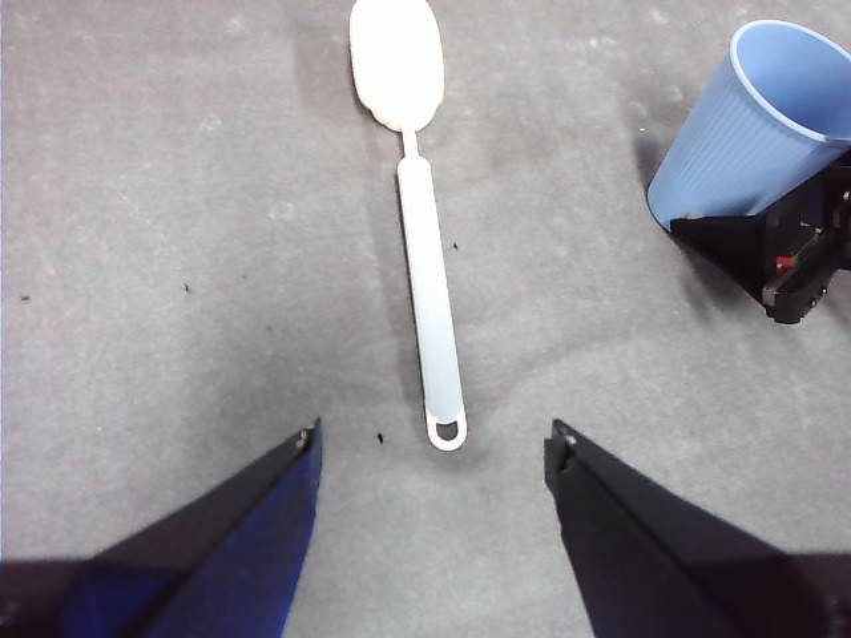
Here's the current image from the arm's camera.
(1) Across and up/down, how far is the cup near 745,133 from where the TCP is pointing?
Solution: Right: 15.1 centimetres, up: 5.3 centimetres.
(2) For the brush near 428,293, what's the left/right correction for the gripper?
Solution: Left: 0.4 centimetres.
(3) How far does the TCP still need to travel forward to reach the level of the cup near 745,133?
Solution: 19.4 centimetres.
